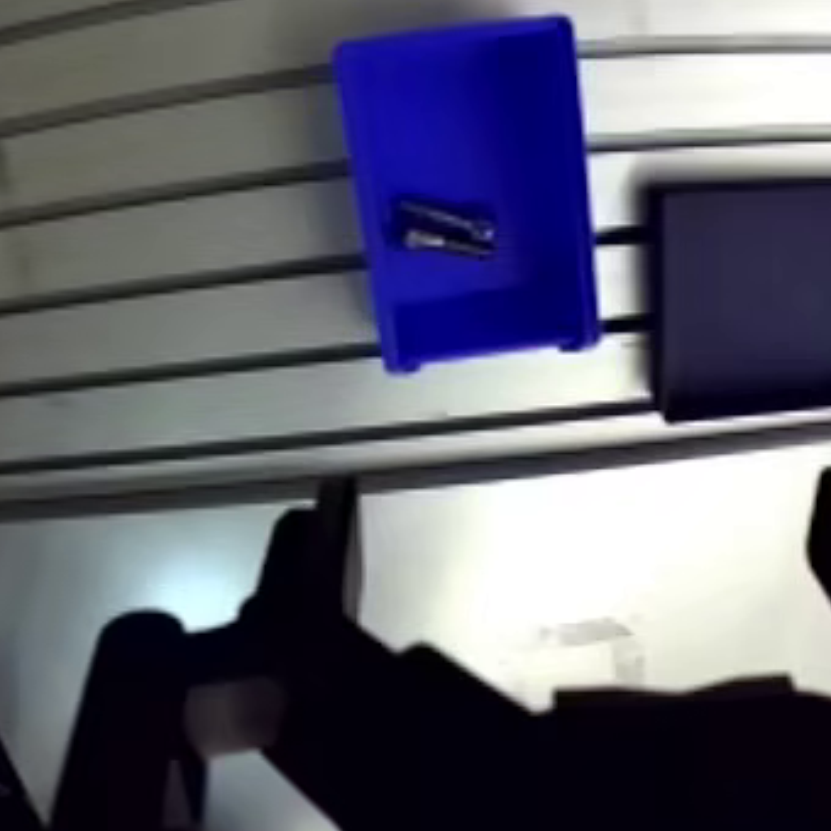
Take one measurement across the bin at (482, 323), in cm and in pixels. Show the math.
True span ≈ 10.3 cm
Edge pixels: (357, 208), (587, 178)
Span in the image = √((587 − 357)² + (208 − 178)²) = 232 px
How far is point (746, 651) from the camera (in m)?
0.58
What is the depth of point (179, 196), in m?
0.48
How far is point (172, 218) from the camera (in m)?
0.48
